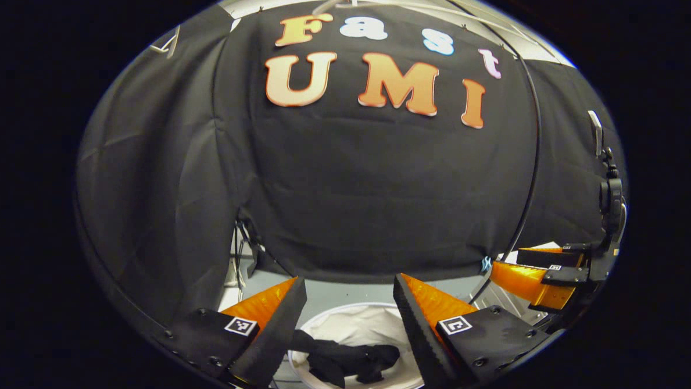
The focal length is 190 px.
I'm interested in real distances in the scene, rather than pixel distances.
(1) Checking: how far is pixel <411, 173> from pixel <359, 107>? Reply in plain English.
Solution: roughly 14.9 inches
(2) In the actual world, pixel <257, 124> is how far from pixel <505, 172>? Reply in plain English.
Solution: Around 48.0 inches, point to point.
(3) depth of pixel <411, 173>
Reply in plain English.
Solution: About 29.7 inches.
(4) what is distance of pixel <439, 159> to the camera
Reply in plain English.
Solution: It's 28.5 inches away.
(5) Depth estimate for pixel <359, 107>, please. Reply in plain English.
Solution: Somewhere near 24.8 inches.
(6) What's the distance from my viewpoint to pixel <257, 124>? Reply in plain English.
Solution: Estimated at 27.1 inches.
